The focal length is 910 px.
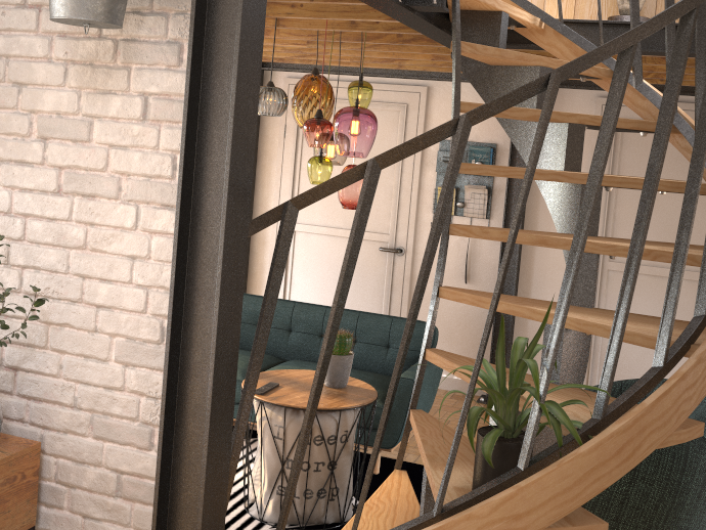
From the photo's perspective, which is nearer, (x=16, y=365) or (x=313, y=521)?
(x=16, y=365)

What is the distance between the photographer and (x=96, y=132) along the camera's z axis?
237cm

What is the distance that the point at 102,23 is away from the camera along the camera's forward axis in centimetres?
210

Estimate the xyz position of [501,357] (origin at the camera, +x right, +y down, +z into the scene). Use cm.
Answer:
(41, 25, 254)

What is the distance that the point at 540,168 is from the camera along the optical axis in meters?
3.65

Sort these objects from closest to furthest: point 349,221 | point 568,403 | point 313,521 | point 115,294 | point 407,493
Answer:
point 115,294 → point 568,403 → point 407,493 → point 313,521 → point 349,221

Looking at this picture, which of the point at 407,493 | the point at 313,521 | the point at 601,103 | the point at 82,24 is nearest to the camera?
the point at 82,24

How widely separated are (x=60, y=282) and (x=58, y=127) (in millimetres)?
419

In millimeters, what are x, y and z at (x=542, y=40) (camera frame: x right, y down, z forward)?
(896, -1058, 4208)

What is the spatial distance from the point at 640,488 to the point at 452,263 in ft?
12.1

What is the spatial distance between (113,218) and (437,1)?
1.60 m

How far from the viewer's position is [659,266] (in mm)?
6443

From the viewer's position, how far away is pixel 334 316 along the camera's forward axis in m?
2.38

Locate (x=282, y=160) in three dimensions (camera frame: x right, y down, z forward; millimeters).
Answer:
(-569, -850, 7304)

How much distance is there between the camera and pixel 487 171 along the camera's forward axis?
10.9 ft

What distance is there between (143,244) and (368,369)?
3.44m

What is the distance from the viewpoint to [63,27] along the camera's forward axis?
2376mm

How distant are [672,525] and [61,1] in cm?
275

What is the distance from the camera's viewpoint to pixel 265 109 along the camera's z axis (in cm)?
446

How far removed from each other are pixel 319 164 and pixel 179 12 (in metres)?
2.23

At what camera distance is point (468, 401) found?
237 cm

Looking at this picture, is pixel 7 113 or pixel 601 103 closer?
pixel 7 113

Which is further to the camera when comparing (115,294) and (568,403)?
(568,403)
